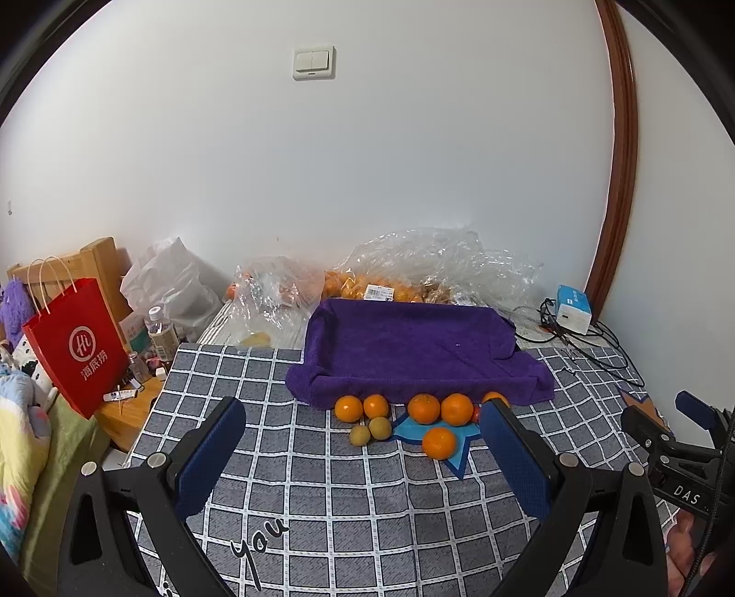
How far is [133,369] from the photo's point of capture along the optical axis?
0.524 metres

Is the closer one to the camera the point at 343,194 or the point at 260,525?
the point at 260,525

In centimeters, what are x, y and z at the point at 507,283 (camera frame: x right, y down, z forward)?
(33.0, -8.0, 58.1)

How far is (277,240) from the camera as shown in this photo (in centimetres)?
62.9

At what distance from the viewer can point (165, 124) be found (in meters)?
0.453

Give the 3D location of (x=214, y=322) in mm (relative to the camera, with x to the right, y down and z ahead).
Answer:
(-289, 8, 497)

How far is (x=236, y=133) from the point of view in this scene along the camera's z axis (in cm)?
49.2

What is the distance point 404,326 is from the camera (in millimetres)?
510

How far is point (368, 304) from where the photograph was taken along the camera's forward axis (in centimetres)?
51.5

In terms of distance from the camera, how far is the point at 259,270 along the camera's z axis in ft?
1.669

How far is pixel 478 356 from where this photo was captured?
17.50 inches

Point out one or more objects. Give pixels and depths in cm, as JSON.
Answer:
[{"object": "purple towel-lined tray", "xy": [414, 345], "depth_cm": 46.4}, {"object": "fruits", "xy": [425, 409], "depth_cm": 32.5}]

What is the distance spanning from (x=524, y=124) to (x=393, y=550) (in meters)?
0.785

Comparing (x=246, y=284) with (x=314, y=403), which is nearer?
(x=314, y=403)

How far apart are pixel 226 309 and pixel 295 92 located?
490mm

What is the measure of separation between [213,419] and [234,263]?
2.185ft

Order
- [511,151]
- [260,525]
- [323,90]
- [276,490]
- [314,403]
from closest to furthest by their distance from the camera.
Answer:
[260,525]
[276,490]
[314,403]
[323,90]
[511,151]

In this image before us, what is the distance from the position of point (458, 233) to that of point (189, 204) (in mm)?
665
